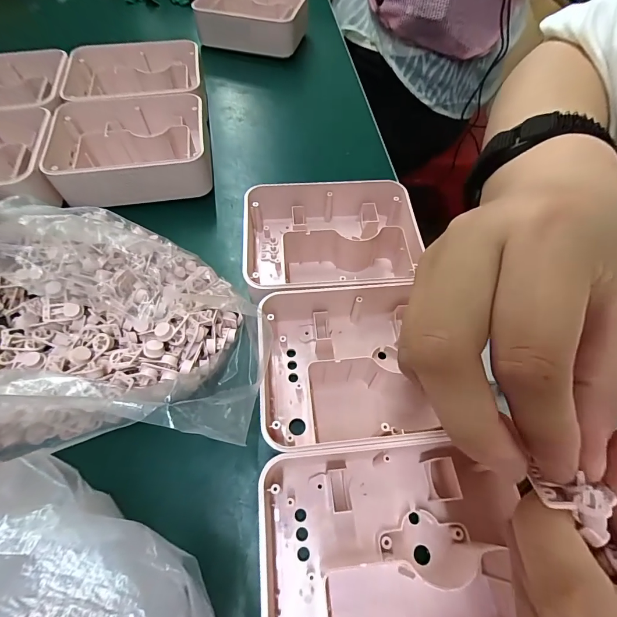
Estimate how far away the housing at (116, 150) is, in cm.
31.6
